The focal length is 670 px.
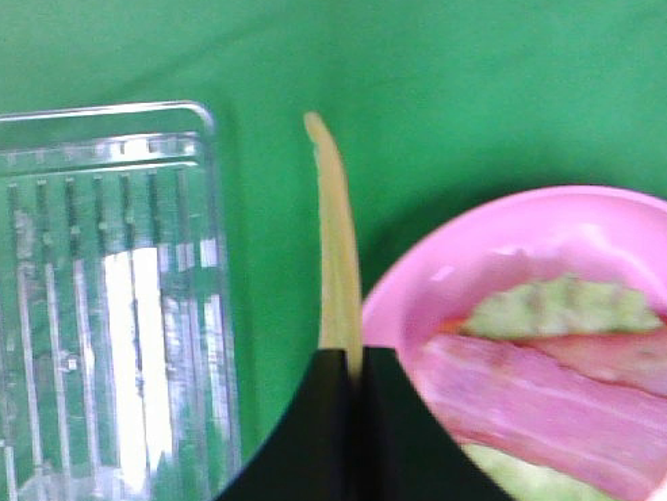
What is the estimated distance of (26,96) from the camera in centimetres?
26.9

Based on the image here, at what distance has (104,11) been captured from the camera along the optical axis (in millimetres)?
268

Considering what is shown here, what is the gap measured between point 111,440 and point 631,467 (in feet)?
0.716

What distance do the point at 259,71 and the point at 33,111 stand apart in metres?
0.091

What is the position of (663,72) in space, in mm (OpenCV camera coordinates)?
(150, -81, 299)

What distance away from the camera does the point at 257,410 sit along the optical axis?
0.297 m

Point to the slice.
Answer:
[334, 243]

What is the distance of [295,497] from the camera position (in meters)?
0.074

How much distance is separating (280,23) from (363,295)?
0.122 m

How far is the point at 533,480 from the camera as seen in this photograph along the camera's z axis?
289 millimetres

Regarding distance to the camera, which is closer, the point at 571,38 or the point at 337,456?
the point at 337,456

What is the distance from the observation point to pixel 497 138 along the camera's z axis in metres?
0.294

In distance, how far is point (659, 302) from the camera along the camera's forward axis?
30.3 centimetres

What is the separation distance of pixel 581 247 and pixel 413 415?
230mm

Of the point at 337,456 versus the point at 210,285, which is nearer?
the point at 337,456

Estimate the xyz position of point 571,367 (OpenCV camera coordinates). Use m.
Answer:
(0.100, 0.049, 0.281)

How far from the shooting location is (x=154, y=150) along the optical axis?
0.908 ft

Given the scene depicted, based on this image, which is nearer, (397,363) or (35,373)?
(397,363)
